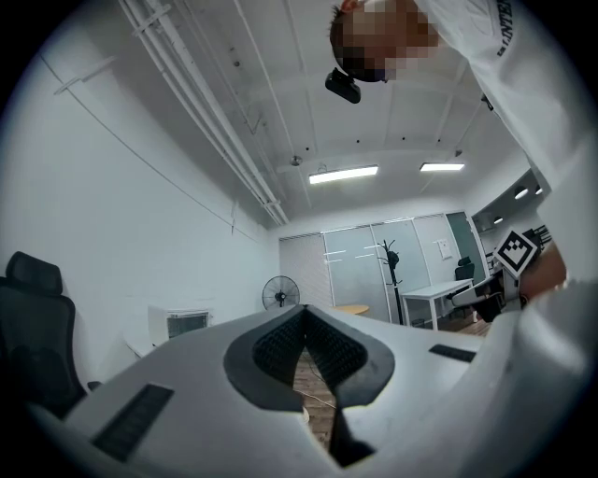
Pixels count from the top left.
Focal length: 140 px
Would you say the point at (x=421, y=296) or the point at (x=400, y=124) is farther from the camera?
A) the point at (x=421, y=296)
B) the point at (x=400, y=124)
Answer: B
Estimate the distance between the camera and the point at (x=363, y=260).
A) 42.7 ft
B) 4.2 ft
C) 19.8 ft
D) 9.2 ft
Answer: D
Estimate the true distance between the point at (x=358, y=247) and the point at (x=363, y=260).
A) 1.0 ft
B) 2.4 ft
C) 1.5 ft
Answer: A
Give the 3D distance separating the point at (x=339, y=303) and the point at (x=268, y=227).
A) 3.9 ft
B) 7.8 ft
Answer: B
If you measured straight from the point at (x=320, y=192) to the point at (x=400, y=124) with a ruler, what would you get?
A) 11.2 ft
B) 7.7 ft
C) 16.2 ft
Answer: B
